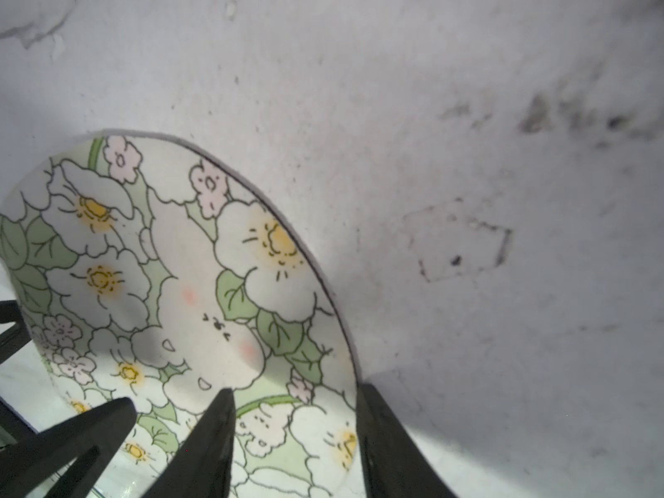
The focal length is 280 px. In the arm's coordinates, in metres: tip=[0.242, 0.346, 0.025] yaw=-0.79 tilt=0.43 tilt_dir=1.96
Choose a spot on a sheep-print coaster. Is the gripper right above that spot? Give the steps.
Sheep-print coaster: at (175, 303)
Where the gripper would land: (301, 392)
Gap right in the picture ≈ -0.053 m
Gap up in the picture ≈ 0.023 m
Picture right, in the arm's axes = (cos(yaw), sin(yaw)) = (cos(-0.79), sin(-0.79)) = (0.704, -0.710)
Picture up, in the arm's axes = (-sin(yaw), cos(yaw)) = (0.710, 0.704)
Move = gap right · picture right + gap up · picture up = -0.053 · (0.704, -0.710) + 0.023 · (0.710, 0.704) = (-0.021, 0.054) m
Target = tip + move = (0.242, 0.346) + (-0.021, 0.054) = (0.221, 0.400) m
Length of the move = √((-0.021)² + 0.054²) = 0.058 m
Lined up (within 0.02 m)? 0.058 ≥ 0.02, so no
